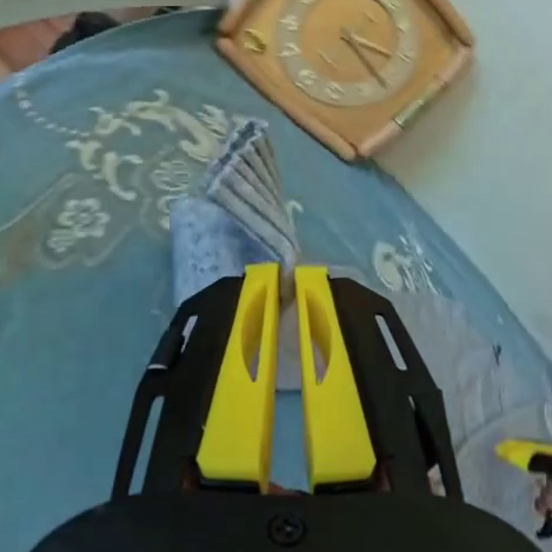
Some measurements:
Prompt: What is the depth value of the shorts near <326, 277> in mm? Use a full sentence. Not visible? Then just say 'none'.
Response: none

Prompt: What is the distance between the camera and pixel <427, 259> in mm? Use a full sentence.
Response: Pixel <427, 259> sits 502 mm from the camera.

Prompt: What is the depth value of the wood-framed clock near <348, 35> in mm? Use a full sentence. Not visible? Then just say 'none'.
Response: The scene depth at the wood-framed clock near <348, 35> is 405 mm.

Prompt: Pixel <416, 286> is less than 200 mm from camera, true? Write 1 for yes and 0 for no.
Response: 0

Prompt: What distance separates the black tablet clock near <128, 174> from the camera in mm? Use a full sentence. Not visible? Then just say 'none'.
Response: none

